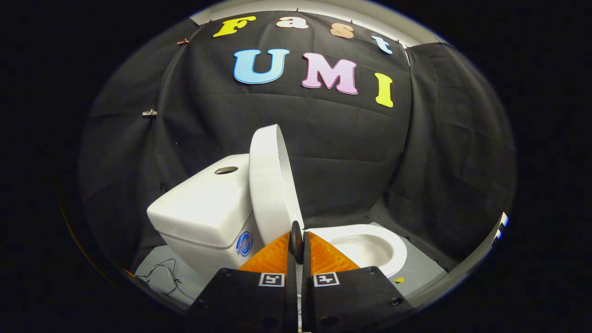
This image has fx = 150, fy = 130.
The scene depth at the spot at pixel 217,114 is 685 mm.
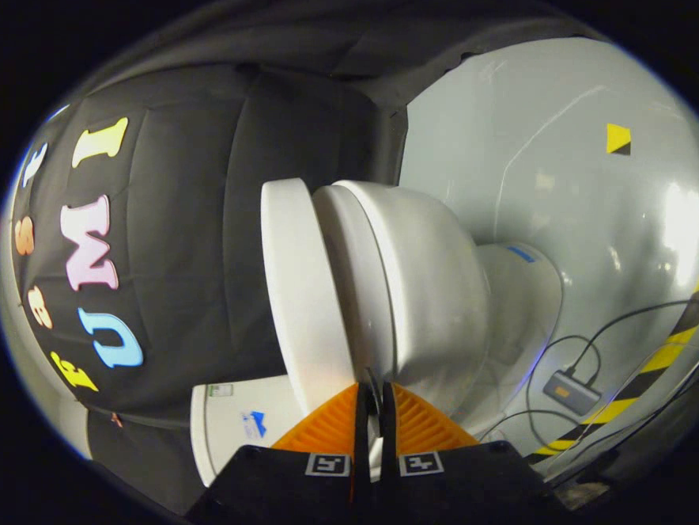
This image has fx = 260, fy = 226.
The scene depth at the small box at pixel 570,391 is 203 mm.
